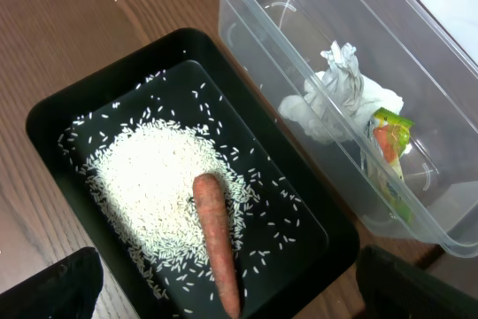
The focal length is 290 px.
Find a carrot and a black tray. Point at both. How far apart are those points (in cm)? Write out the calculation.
Carrot: at (208, 193), depth: about 25.7 cm
Black tray: at (304, 266), depth: about 27.7 cm
Difference in the image plane: about 11.7 cm
Depth difference = 27.7 - 25.7 = 2.0 cm
Straight-line distance = sqrt(difference in the image plane^2 + depth difference^2) = sqrt(11.7^2 + 2.0^2) = 11.9 cm
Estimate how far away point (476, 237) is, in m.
0.204
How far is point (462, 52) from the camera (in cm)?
36.8
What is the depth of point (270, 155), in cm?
30.0
